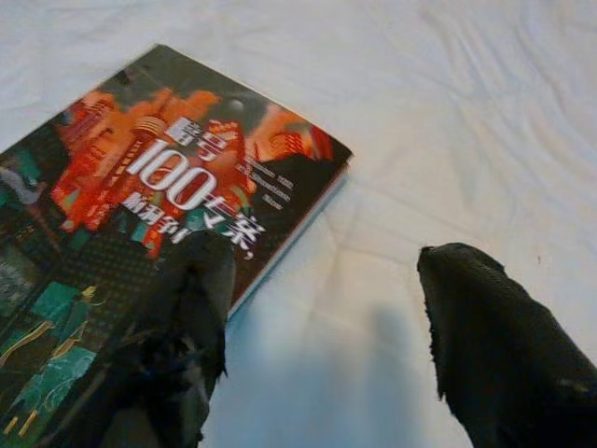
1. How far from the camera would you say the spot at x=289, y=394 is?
16.3 cm.
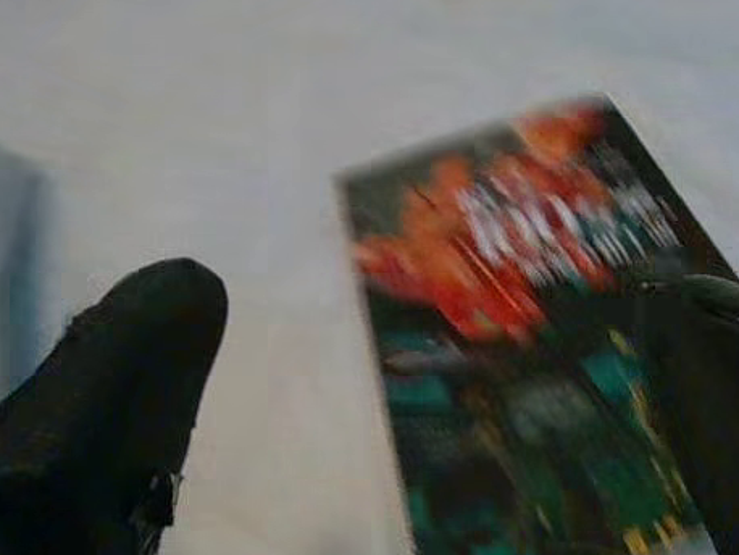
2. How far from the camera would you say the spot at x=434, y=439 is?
24.3 cm.
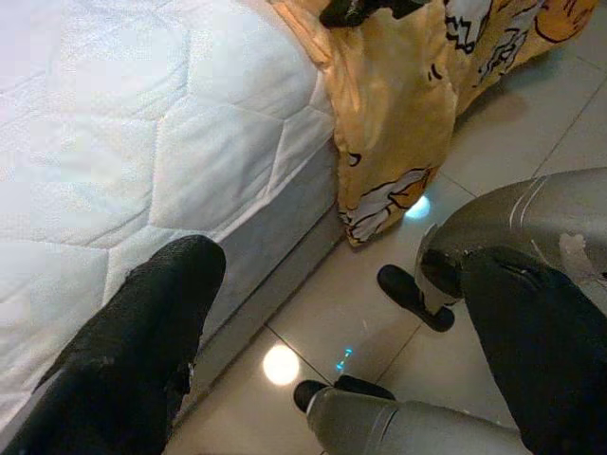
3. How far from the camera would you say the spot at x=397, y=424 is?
30.8 cm.
